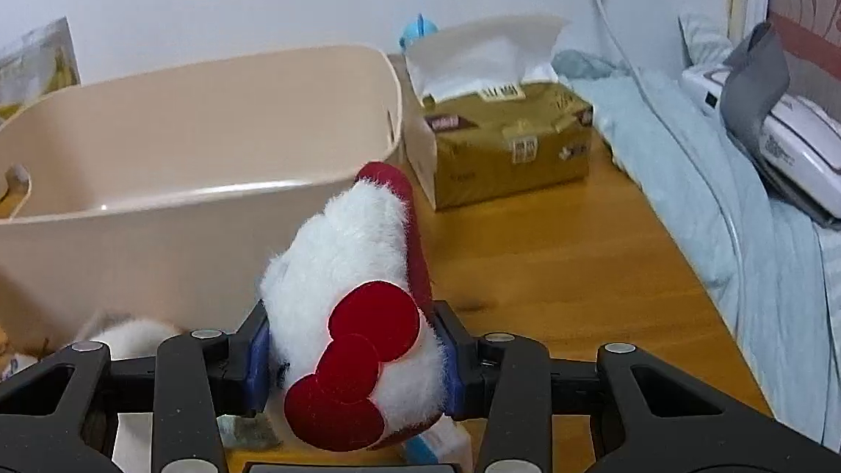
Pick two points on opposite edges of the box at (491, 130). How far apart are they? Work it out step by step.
Actual size ≈ 8.7 cm
Edge pixels: (483, 200), (496, 88)
Size in the image = √((496 - 483)² + (200 - 88)²) = 113 px
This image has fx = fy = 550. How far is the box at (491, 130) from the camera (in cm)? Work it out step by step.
Depth = focal length × actual size / size in the image = 550 × 8.7 / 113 = 42.3 cm
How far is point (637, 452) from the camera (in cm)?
5.8
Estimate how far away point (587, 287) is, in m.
0.323
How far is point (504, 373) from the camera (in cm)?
8.4
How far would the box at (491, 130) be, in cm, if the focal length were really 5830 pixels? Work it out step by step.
Depth = focal length × actual size / size in the image = 5830 × 8.7 / 113 = 448.9 cm
